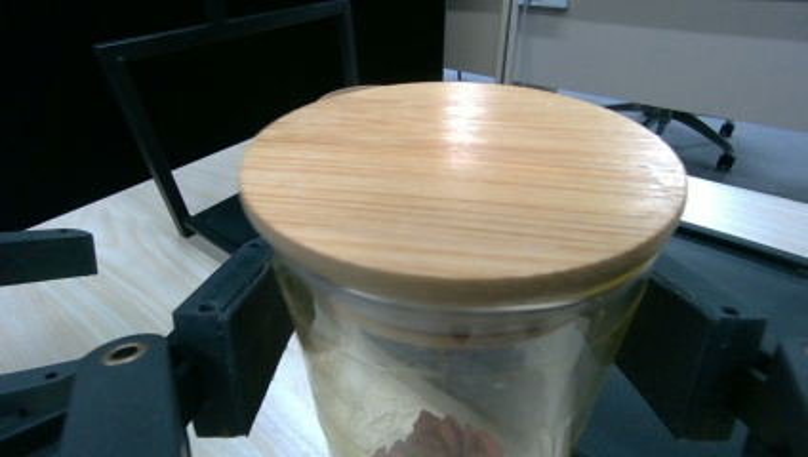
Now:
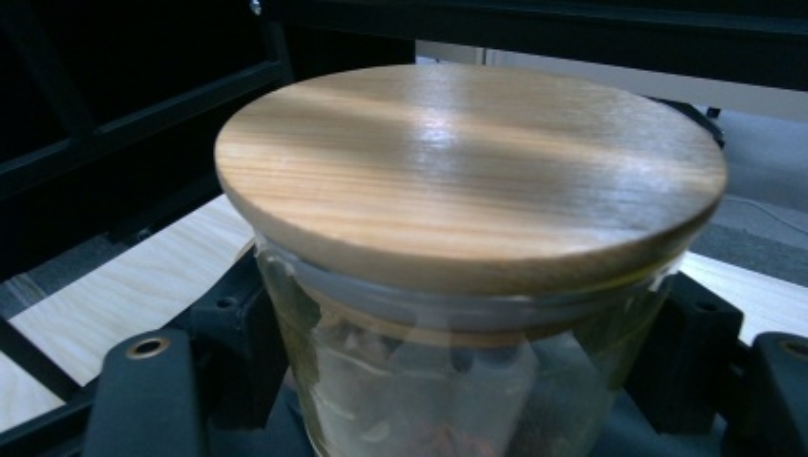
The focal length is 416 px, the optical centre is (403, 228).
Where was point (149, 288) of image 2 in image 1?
[225, 177]
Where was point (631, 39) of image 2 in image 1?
out of view
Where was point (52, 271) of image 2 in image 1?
hidden
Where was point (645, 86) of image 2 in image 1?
[652, 97]
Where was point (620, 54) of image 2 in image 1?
out of view
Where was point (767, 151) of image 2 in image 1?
[775, 168]
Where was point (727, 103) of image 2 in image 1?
[730, 113]
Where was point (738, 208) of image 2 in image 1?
hidden
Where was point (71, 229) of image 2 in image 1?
hidden
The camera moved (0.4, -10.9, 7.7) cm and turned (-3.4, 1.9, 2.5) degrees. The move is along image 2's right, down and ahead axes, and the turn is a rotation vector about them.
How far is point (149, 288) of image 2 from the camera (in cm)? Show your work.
In image 1: (225, 177)
Lens distortion: small
Without the rotation = (225, 177) rotated by (3.4, -1.9, -2.5) degrees = (204, 159)
Shift in y = 159 - 288 = -129 px
Pixels from centre = 159 - 228 = -69 px
Depth = (focal length · move down - pixels from centre · move ahead) / shift = (416 · (-10.9) - (-69) · 7.7) / (-129) = (-4534.4 - (-531.3)) / (-129) = -4003.1 / (-129) = 31.0 cm
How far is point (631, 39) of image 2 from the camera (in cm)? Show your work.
In image 1: out of view, so can't triangulate
Depth ≈ 15.3 cm
